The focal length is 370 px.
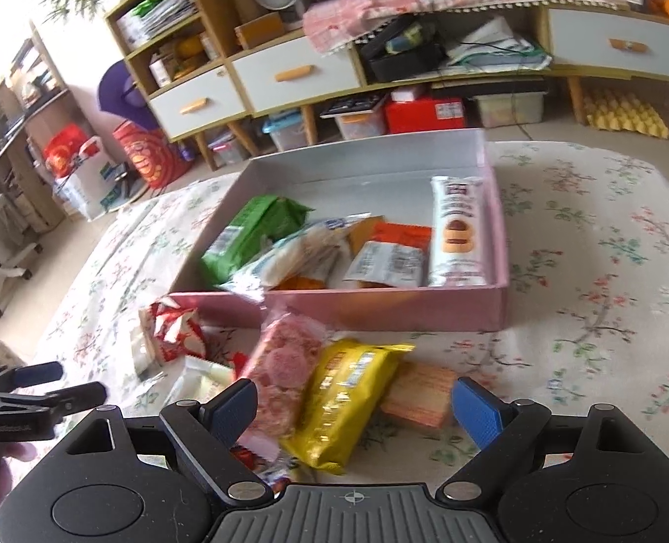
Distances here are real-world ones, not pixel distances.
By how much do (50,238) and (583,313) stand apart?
2.673 metres

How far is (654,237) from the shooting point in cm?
21.6

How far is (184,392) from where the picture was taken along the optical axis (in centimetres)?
25.2

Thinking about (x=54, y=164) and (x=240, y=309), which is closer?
(x=240, y=309)

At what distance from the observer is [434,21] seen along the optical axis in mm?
829

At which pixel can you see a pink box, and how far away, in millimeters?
[395,307], 223 millimeters

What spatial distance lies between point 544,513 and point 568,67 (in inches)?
42.57

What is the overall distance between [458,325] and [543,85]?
0.945 meters

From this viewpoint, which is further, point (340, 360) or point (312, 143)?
point (312, 143)

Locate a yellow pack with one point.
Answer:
(351, 399)

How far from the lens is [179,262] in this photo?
389 mm

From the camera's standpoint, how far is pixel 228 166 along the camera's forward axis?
1.346 m

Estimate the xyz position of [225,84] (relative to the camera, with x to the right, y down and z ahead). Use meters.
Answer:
(-0.357, -0.604, 1.045)

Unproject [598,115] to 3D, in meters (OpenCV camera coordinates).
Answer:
(0.777, -0.487, 0.823)

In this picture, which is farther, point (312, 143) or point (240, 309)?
point (312, 143)

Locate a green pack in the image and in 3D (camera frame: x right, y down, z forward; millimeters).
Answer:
(252,236), at (-67, -29, 296)

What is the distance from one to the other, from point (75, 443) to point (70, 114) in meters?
2.200

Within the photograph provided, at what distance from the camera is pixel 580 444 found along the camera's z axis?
59mm

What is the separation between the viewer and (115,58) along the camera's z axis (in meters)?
1.220

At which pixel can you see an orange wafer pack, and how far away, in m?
(419,394), 0.188 m

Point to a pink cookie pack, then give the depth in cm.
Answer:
(284, 374), 20.2 cm

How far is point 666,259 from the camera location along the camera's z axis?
0.653 ft

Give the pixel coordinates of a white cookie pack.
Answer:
(456, 231)
